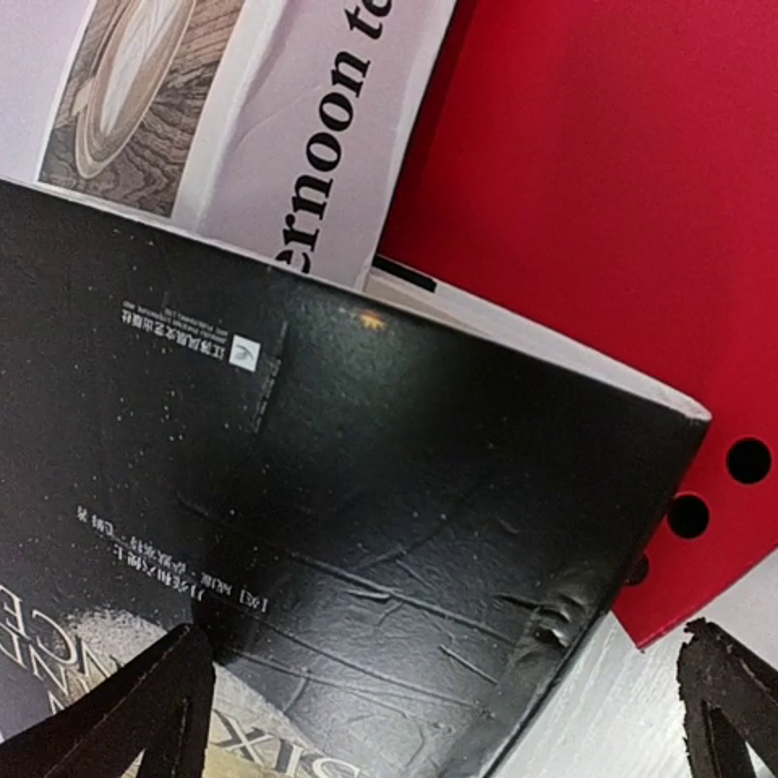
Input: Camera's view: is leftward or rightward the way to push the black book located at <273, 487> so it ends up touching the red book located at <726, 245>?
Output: rightward
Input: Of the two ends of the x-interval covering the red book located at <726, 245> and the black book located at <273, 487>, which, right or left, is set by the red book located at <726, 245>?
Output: right
